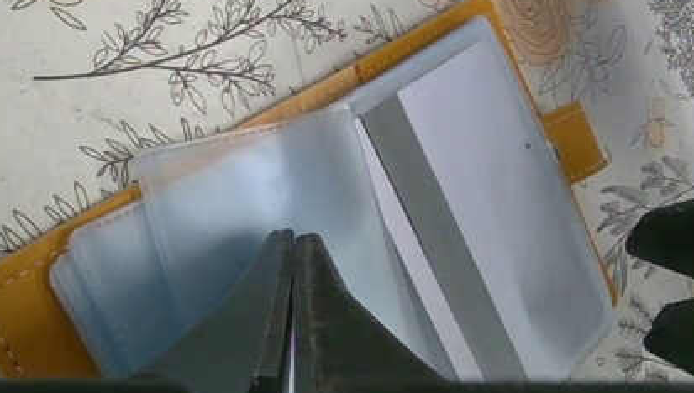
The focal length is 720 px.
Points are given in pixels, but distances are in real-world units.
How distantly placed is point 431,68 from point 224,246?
2.73 inches

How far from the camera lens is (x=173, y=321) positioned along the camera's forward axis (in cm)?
13.7

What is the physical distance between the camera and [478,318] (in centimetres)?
17.8

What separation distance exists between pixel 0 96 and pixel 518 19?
15.8cm

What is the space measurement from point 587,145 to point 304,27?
9.9cm

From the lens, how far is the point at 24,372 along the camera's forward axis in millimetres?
121

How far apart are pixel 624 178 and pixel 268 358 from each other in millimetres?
199

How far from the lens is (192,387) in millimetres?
74

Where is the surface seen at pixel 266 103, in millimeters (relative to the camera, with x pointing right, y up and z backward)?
(-18, 21, -161)

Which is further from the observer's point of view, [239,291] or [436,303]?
[436,303]

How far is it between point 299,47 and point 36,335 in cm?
8.7

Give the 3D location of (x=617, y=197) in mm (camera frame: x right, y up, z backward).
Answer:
(91, 0, -248)

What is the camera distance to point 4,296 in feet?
0.392

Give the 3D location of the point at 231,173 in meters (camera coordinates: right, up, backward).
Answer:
(-0.024, 0.005, -0.146)

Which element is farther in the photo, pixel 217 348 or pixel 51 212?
pixel 51 212

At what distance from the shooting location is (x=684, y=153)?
28.3cm

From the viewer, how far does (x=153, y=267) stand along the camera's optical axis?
0.442ft

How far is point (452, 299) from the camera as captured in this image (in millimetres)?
175

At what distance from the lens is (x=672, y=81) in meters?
0.284

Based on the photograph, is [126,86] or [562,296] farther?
[562,296]

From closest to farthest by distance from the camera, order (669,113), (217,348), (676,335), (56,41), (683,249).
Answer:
(217,348), (56,41), (676,335), (683,249), (669,113)

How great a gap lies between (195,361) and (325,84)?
3.98 inches

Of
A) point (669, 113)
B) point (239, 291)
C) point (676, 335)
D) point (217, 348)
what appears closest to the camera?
point (217, 348)
